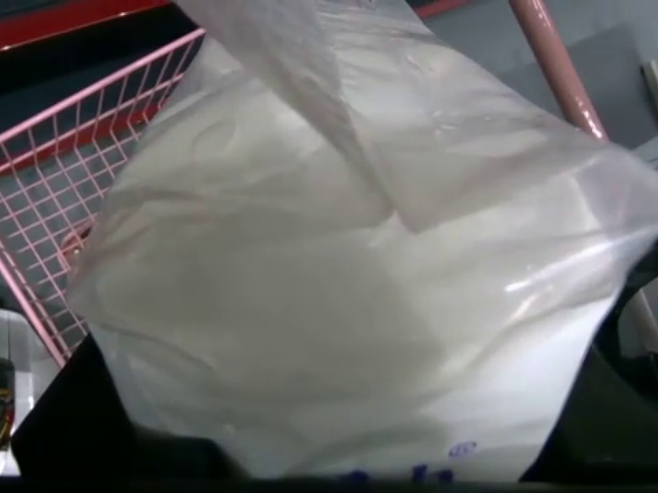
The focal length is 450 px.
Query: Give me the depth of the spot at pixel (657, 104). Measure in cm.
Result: 185.7
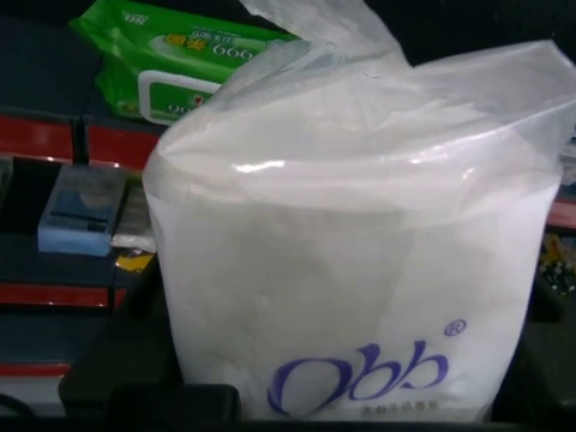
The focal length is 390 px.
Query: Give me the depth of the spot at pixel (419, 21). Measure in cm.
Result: 65.3
